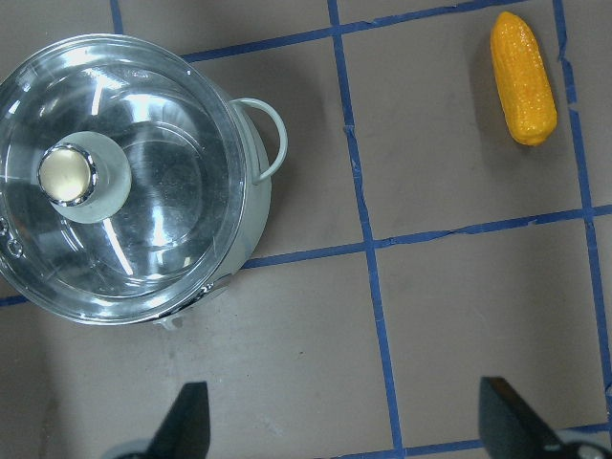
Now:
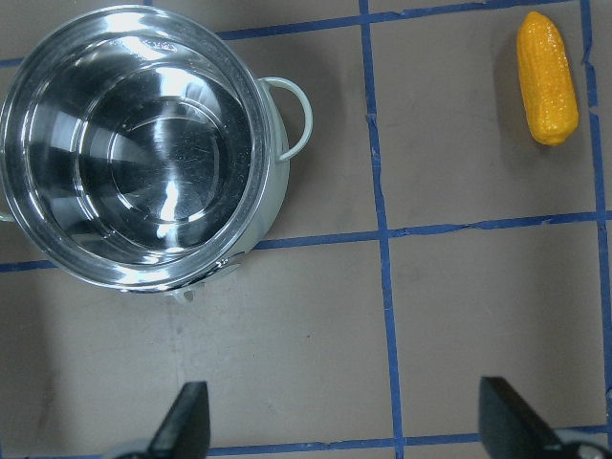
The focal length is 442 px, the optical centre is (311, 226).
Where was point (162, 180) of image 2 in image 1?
[144, 206]
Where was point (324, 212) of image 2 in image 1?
[309, 227]
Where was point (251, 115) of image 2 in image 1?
[223, 139]
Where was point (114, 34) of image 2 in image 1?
[81, 68]
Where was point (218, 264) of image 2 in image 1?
[204, 289]
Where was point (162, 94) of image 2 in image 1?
[136, 120]
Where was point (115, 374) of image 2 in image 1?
[111, 402]
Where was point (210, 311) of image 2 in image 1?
[202, 333]
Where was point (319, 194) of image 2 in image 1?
[303, 209]
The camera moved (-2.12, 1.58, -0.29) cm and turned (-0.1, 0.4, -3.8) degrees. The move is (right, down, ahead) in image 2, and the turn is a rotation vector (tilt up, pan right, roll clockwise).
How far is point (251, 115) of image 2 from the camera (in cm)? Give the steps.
In image 1: (223, 139)
Lens distortion: small
Without the rotation = (223, 139) rotated by (0.1, -0.4, 3.8) degrees = (226, 132)
Shift in x = 226 - 251 = -25 px
Pixels from centre = 226 - 311 = -85 px
Depth = (focal length * move right - pixels from centre * move ahead) / shift = (442 * (-2.12) - (-85) * (-0.29)) / (-25) = (-937.04 - 24.65) / (-25) = -961.69 / (-25) = 38.5 cm
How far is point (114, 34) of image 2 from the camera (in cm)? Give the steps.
In image 1: (81, 68)
Lens distortion: small
Without the rotation = (81, 68) rotated by (0.1, -0.4, 3.8) degrees = (88, 51)
Shift in x = 88 - 114 = -26 px
Pixels from centre = 88 - 311 = -223 px
Depth = (focal length * move right - pixels from centre * move ahead) / shift = (442 * (-2.12) - (-223) * (-0.29)) / (-26) = (-937.04 - 64.67) / (-26) = -1001.71 / (-26) = 38.5 cm
